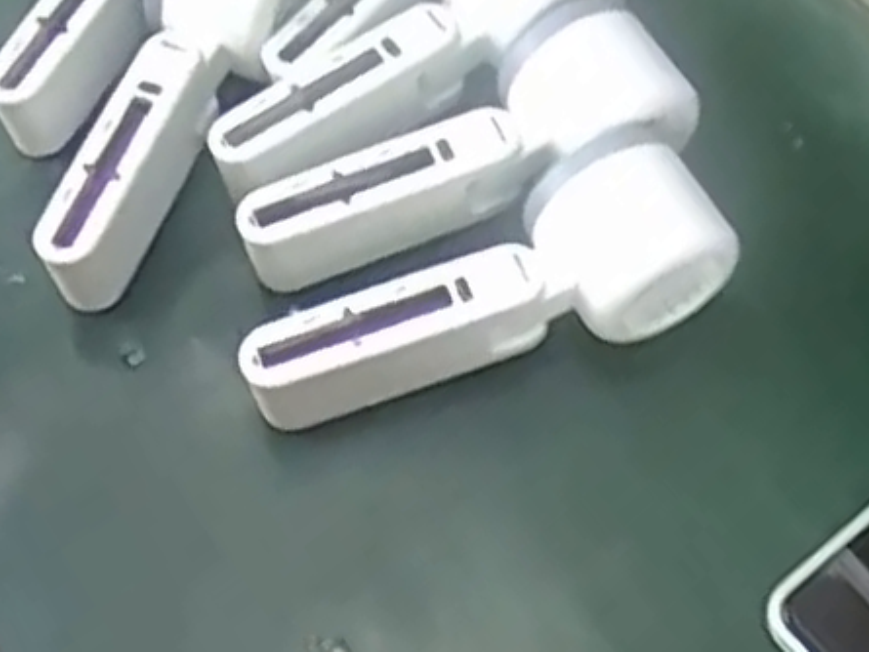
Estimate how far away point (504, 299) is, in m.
0.407
